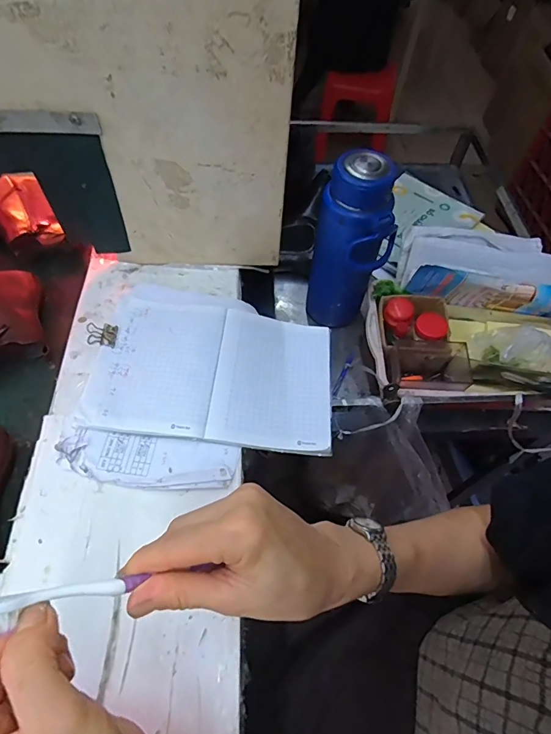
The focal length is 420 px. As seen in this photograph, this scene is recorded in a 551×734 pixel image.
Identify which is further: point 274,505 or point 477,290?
point 477,290

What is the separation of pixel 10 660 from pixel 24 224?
654mm

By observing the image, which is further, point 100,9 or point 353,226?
point 353,226

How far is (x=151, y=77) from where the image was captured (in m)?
0.440

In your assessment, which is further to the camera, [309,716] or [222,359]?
[222,359]

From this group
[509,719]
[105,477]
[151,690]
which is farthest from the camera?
[105,477]

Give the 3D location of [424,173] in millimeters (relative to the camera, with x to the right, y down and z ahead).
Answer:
(352, -459, 994)

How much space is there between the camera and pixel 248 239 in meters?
0.630

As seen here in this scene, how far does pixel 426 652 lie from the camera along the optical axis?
32.5 centimetres

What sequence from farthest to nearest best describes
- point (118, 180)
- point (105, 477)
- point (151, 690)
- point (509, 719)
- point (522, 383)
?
point (522, 383), point (118, 180), point (105, 477), point (151, 690), point (509, 719)

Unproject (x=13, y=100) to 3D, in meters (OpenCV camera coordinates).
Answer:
(-0.282, -0.287, 0.453)

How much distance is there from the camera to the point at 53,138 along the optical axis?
486 mm

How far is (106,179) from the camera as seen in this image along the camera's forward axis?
53.4 cm

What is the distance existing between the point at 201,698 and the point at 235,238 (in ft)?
1.802

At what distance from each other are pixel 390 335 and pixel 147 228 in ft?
1.321

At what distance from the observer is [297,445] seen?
512mm

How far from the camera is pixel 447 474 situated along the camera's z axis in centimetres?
117.4

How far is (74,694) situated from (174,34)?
0.522 m

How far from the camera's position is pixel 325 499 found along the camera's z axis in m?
0.831

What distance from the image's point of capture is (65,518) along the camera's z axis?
1.483 feet

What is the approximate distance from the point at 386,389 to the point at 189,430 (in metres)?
0.264

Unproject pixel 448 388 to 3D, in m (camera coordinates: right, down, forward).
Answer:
(0.248, 0.030, 0.602)

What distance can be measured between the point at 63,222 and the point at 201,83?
0.279 metres
